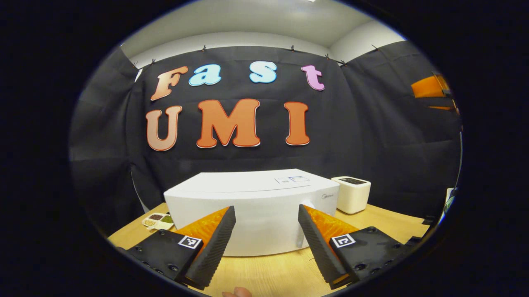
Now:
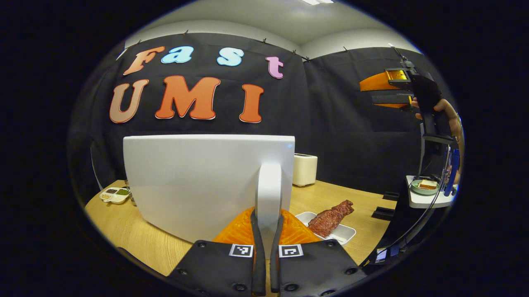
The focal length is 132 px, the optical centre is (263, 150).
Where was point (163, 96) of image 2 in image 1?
[201, 124]
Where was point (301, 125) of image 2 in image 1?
[351, 142]
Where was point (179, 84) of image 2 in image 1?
[215, 110]
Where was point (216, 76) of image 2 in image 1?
[254, 96]
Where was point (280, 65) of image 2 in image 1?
[318, 74]
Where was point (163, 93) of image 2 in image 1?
[200, 121]
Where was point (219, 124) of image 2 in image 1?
[265, 150]
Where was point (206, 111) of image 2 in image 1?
[250, 137]
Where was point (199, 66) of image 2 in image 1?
[232, 87]
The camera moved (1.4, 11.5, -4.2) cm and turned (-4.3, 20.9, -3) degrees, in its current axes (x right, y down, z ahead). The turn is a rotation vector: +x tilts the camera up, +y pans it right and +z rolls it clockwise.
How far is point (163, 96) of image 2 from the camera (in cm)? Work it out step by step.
In image 1: (201, 124)
Lens distortion: too large to triangulate
Depth by eye ≈ 54.7 cm
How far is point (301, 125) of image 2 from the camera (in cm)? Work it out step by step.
In image 1: (351, 142)
Lens distortion: too large to triangulate
Depth by eye ≈ 104.7 cm
